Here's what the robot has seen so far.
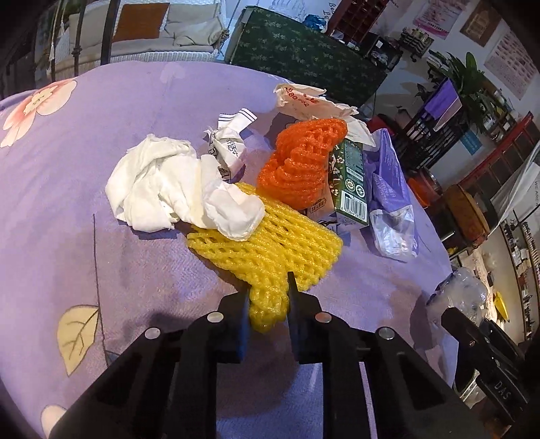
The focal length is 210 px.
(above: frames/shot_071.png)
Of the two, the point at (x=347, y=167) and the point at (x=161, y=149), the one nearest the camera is the point at (x=161, y=149).
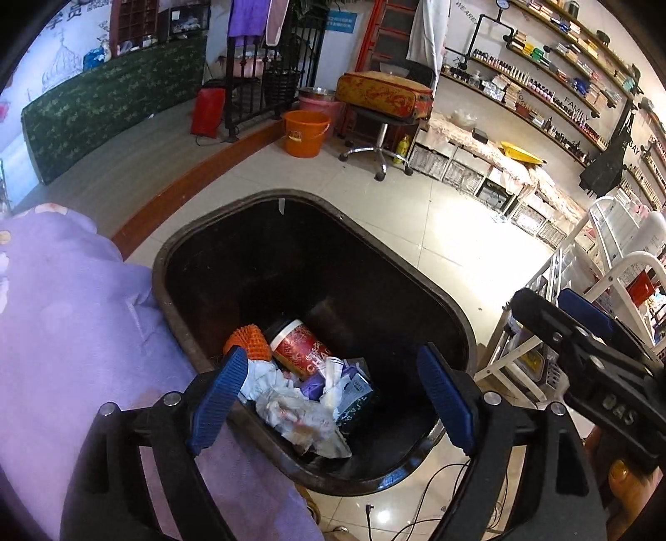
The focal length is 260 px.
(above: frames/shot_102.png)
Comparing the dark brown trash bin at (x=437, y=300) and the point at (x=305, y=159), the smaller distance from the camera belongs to the dark brown trash bin at (x=437, y=300).
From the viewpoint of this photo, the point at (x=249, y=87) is 1145 mm away.
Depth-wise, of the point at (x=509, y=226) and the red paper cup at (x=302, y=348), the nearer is the red paper cup at (x=302, y=348).
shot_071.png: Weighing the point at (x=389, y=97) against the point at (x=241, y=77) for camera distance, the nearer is the point at (x=241, y=77).
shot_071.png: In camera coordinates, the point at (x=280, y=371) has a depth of 100 mm.
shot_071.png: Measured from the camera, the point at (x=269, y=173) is 143 mm away.
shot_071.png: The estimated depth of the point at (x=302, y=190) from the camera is 140 mm.
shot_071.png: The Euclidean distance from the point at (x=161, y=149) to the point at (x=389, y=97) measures 2998 mm.
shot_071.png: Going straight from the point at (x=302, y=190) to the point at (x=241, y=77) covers 232 mm.
